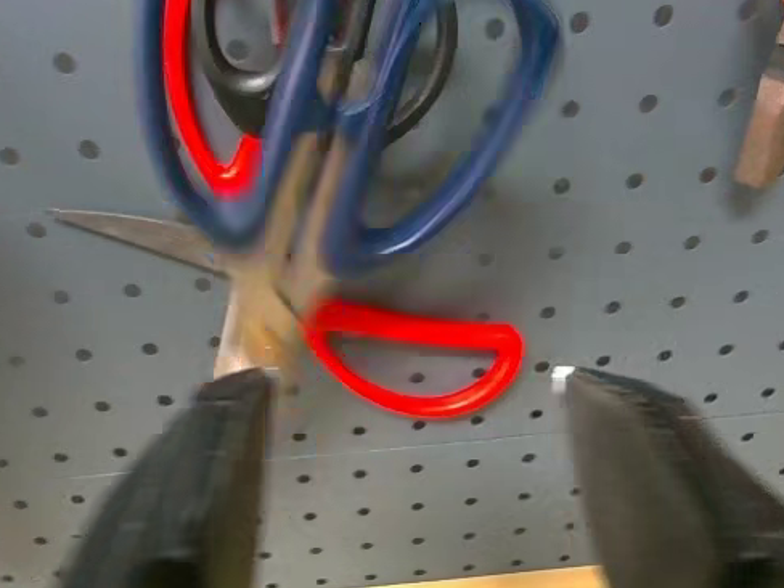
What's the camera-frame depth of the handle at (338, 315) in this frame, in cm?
21.8 cm

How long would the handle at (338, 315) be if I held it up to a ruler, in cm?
7.7 cm

